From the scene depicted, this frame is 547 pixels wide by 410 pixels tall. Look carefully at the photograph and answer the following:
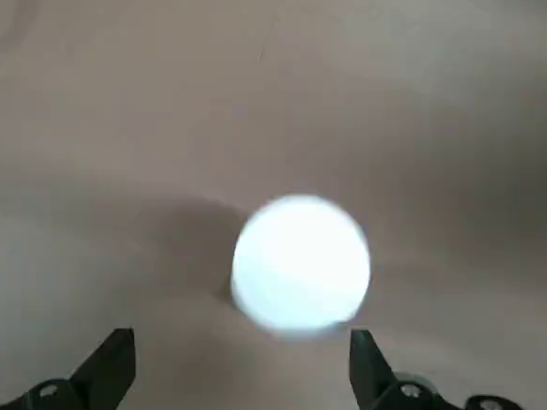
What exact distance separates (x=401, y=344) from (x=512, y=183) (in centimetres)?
20.7

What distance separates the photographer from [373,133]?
38.3 cm

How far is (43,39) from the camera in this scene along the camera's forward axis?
366 millimetres

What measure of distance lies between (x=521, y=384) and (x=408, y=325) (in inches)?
4.49

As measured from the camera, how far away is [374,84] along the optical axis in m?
0.399

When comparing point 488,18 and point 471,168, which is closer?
point 471,168

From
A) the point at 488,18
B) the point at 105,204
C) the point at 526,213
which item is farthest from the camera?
the point at 488,18

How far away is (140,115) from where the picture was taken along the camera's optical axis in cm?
35.6

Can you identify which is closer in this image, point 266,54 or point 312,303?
point 312,303

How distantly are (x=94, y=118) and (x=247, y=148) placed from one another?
0.151 m

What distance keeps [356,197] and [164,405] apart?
251 mm

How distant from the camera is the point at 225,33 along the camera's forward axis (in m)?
0.393

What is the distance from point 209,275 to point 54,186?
164 mm

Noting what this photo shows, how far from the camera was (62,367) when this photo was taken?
0.290 metres

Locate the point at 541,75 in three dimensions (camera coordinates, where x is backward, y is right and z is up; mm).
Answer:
(-428, 307, 148)

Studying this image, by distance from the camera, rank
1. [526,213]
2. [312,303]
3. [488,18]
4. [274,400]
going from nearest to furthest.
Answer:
[312,303] → [274,400] → [526,213] → [488,18]

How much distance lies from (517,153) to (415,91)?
12.7 cm

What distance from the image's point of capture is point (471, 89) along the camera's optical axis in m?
0.412

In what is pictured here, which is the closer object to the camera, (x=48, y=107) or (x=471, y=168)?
(x=48, y=107)

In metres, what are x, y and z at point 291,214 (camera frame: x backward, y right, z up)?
(-0.162, 0.008, -0.004)

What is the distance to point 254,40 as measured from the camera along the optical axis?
0.395 meters

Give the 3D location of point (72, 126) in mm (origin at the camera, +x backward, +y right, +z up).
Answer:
(-346, -192, 75)

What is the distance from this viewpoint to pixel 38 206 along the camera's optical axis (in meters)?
0.322
